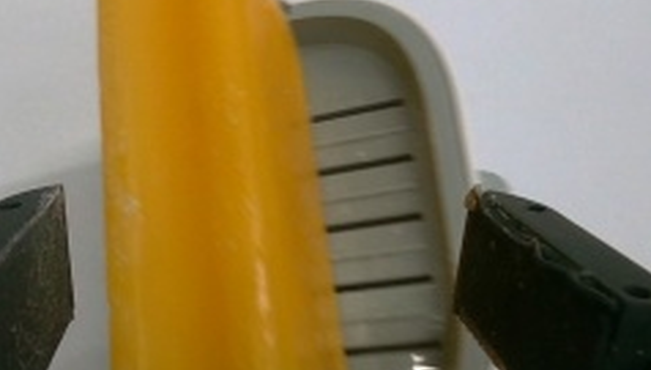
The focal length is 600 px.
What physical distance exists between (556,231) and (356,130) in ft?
0.289

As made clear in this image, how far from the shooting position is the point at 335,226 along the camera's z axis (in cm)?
16.6

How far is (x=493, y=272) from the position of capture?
0.101m

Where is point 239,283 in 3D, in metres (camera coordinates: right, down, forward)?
(-0.015, 0.017, 0.098)

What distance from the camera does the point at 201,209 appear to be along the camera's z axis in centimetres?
10.3

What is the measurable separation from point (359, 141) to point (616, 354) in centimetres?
10.6

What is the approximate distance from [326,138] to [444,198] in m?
0.037

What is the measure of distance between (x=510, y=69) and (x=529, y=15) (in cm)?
3.0

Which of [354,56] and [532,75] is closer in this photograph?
[354,56]

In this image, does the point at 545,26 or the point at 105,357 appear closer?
the point at 105,357

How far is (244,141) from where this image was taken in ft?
0.350

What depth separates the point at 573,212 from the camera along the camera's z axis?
236mm

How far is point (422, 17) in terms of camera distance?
0.814 feet

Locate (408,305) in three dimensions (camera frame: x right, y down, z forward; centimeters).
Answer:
(2.1, 3.2, 15.9)

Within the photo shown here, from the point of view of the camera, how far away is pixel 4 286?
2.89 inches

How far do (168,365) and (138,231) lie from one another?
0.96 inches

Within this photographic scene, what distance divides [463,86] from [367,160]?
0.086 meters

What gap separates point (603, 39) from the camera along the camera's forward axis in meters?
0.274

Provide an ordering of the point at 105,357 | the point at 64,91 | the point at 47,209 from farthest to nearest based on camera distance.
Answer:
the point at 64,91, the point at 105,357, the point at 47,209

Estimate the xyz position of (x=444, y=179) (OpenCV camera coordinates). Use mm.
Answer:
(30, -1, 163)

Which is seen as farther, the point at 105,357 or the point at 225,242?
the point at 105,357

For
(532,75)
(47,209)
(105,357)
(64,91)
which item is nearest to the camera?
(47,209)

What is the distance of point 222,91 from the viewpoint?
0.359ft
